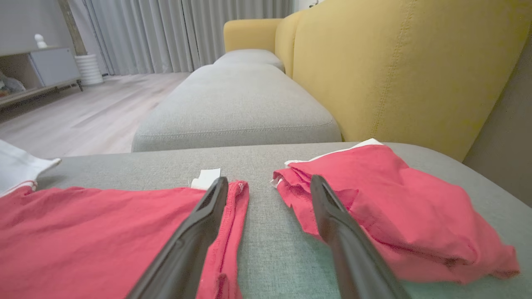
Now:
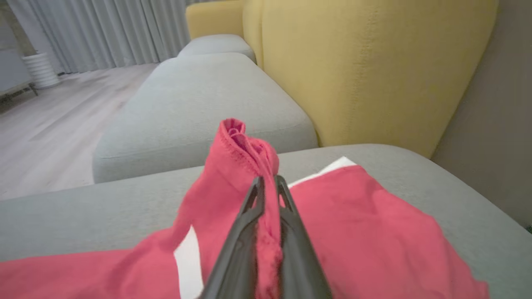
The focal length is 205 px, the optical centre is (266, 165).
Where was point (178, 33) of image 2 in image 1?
[214, 48]
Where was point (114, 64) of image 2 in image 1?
[152, 71]
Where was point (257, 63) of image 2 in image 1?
[287, 73]
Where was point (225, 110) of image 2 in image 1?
[256, 105]
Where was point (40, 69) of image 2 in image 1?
[88, 68]
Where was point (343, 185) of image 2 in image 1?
[372, 158]
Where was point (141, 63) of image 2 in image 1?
[178, 71]
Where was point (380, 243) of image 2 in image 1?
[408, 199]
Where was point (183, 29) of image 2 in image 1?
[218, 45]
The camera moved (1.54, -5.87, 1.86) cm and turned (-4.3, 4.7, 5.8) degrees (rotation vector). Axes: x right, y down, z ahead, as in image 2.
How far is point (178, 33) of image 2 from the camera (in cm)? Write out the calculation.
Same point in image 1: (214, 48)
Lens distortion: small
With the camera's turn undone = (214, 48) rotated by (4.3, -4.7, -5.8) degrees = (179, 30)
Shift in y = 30 − 33 = -3 px, too small to triangulate
Estimated depth ≈ 290.1 cm
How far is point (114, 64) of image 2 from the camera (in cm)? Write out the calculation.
Same point in image 1: (152, 71)
Lens distortion: small
With the camera's turn undone = (152, 71) rotated by (4.3, -4.7, -5.8) degrees = (113, 60)
Shift in y = 60 − 64 = -4 px, too small to triangulate
Estimated depth ≈ 296.4 cm
